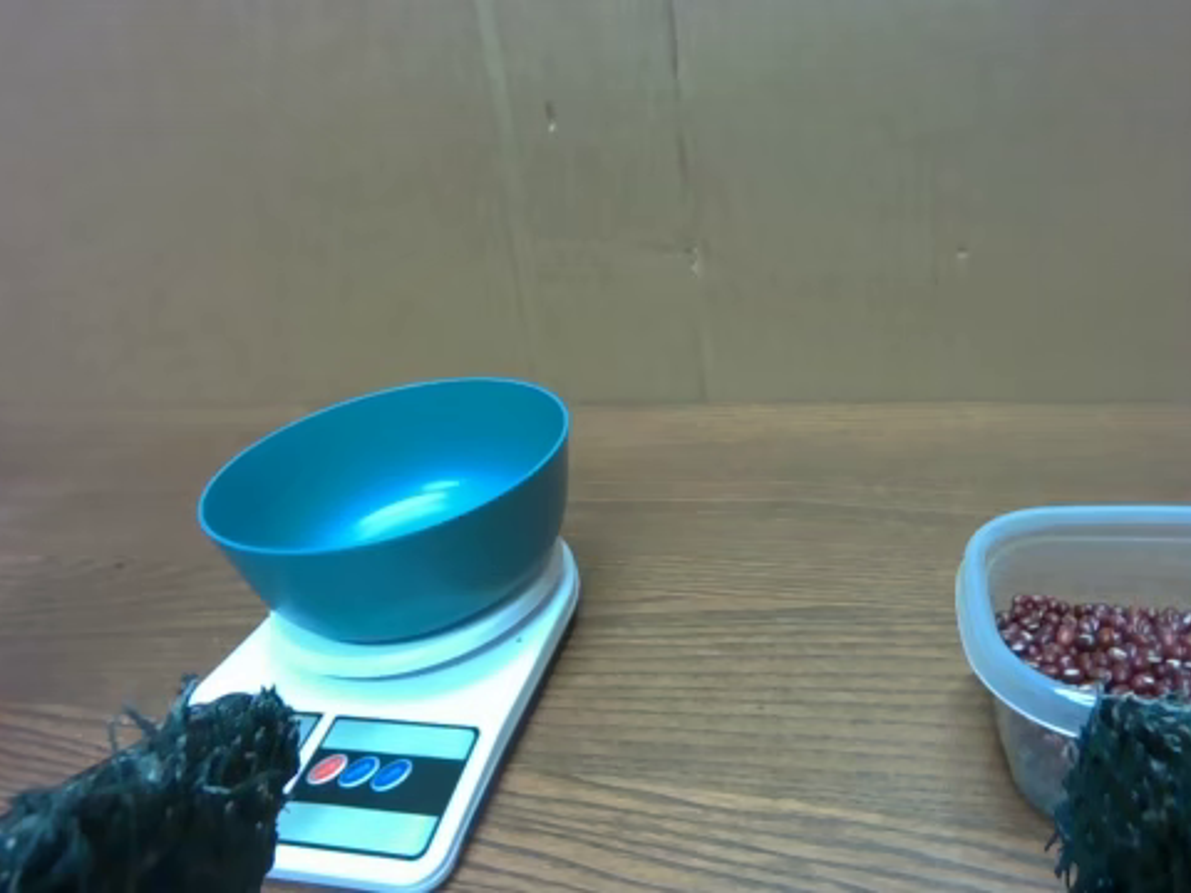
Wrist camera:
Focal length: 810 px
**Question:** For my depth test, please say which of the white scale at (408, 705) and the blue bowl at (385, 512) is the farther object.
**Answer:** blue bowl

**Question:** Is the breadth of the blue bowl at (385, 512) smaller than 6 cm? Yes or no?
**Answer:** no

